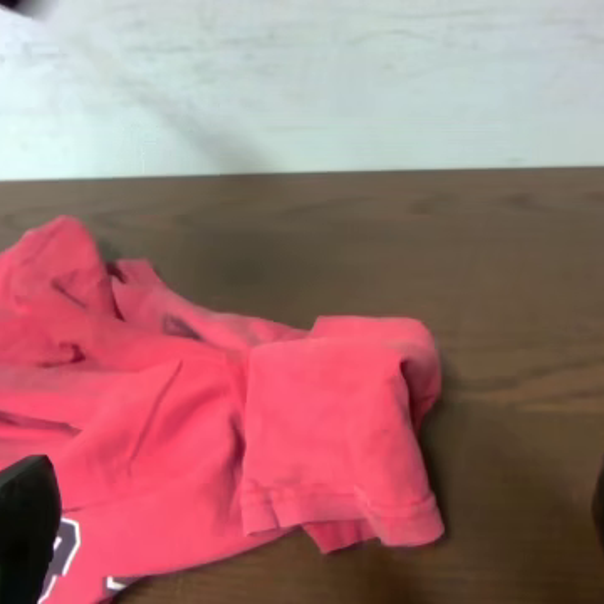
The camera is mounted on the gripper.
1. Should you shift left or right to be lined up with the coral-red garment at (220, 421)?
Left!
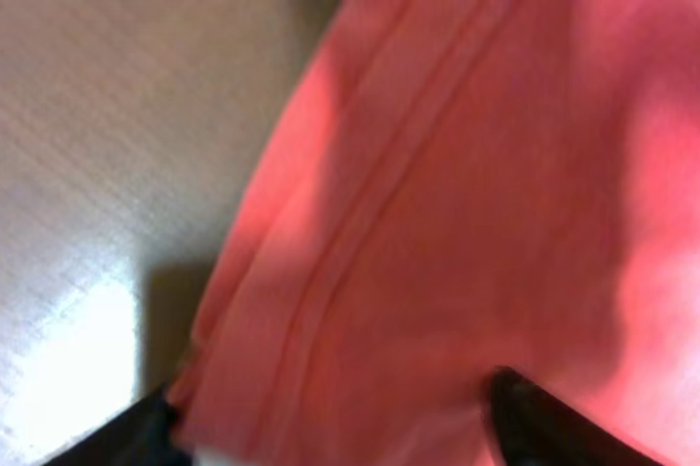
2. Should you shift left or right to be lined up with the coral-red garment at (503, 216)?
Right!
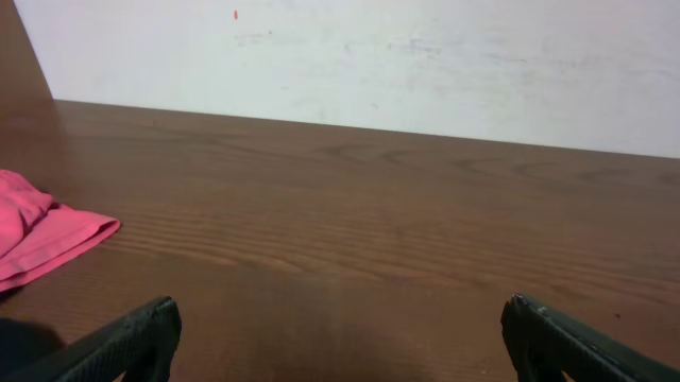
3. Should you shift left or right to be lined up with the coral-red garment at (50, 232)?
Left!
